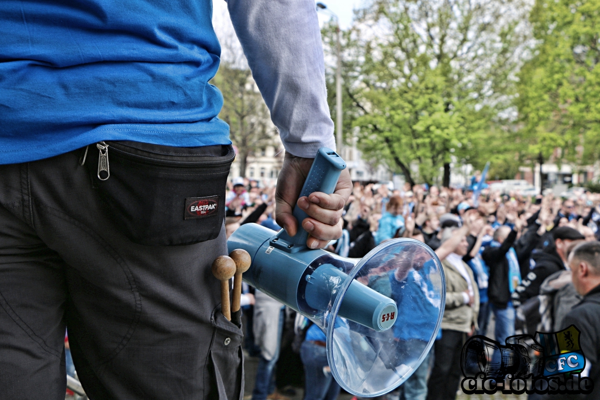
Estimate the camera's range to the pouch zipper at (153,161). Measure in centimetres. The depth is 111.4 cm.
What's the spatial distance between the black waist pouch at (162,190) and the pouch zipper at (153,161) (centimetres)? I get 4.4 cm.
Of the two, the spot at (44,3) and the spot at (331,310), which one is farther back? The spot at (331,310) is deeper.
